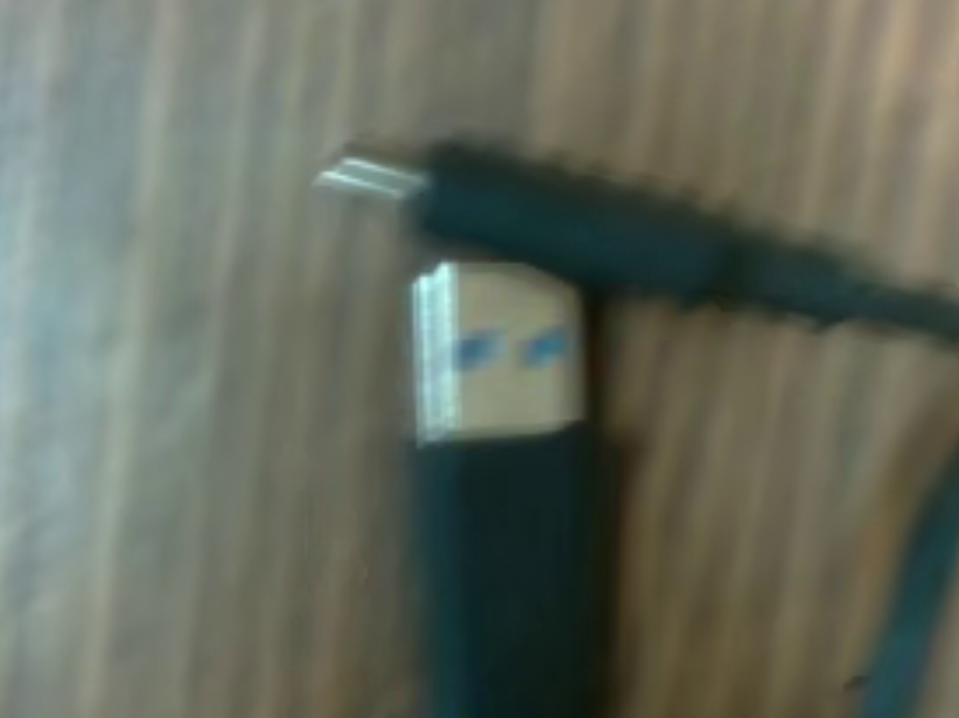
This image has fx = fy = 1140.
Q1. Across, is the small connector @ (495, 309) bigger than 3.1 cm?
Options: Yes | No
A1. No

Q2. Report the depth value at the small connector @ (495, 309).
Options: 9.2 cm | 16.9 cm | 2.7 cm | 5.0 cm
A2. 9.2 cm

